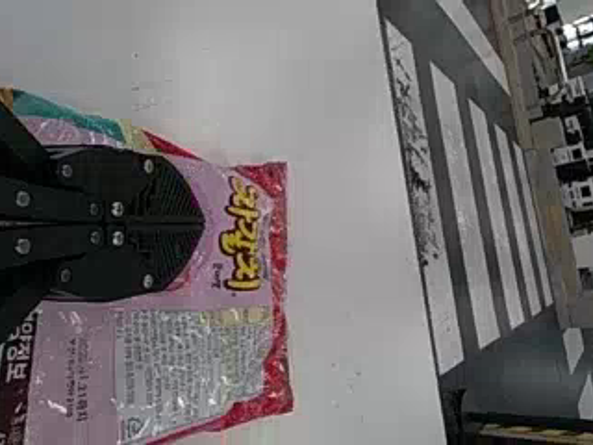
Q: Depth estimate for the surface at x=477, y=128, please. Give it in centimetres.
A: approx. 385.6 centimetres
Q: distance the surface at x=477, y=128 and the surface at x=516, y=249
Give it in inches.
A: approx. 54.5 inches
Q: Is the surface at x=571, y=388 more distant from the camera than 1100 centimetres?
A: no
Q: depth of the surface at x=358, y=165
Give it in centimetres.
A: approx. 46.8 centimetres
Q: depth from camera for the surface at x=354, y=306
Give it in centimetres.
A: approx. 40.9 centimetres
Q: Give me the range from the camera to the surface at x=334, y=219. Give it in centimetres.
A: approx. 41.2 centimetres
